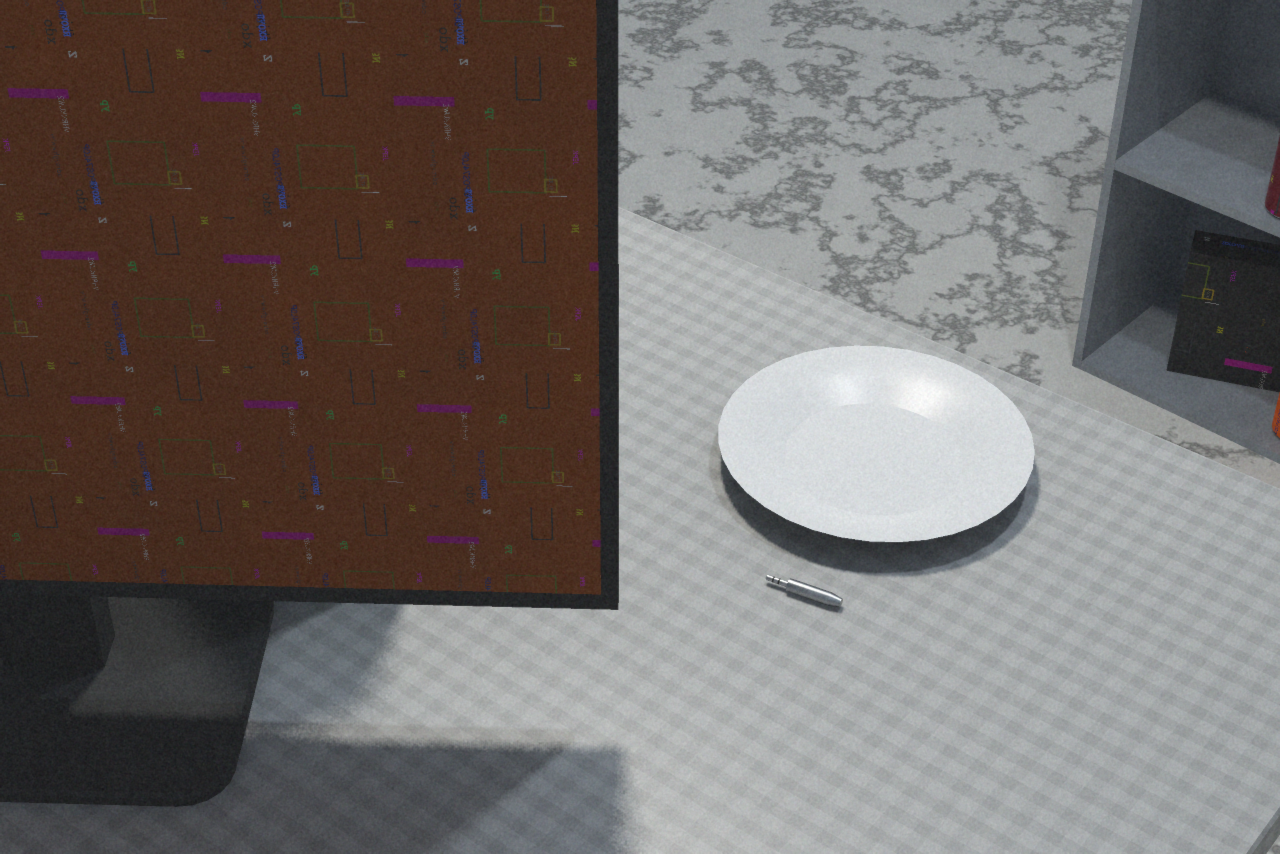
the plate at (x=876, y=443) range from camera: 130.5 centimetres
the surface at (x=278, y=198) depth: 93.7 centimetres
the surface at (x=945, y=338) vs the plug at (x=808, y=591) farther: The surface at (x=945, y=338)
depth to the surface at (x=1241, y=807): 107.7 centimetres
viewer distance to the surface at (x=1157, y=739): 111.4 centimetres
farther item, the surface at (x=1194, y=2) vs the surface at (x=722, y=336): The surface at (x=1194, y=2)
